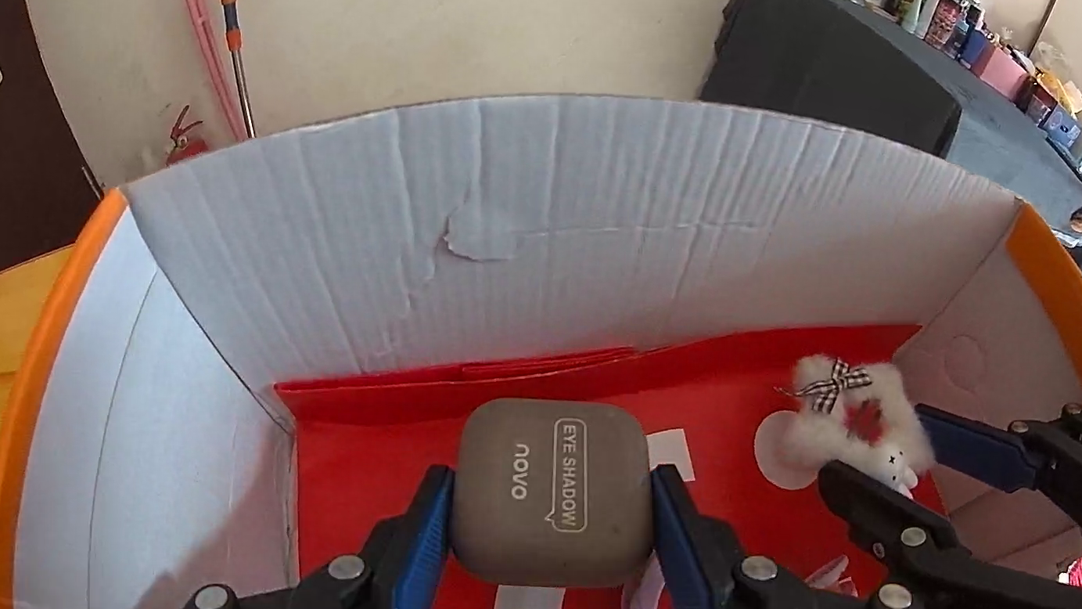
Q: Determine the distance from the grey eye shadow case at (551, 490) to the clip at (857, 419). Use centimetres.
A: 10.9 centimetres.
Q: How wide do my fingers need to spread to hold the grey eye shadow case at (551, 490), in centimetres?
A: 4.6 centimetres.
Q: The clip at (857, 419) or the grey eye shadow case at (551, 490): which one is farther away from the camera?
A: The clip.
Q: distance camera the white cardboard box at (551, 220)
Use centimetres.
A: 10.8 centimetres.
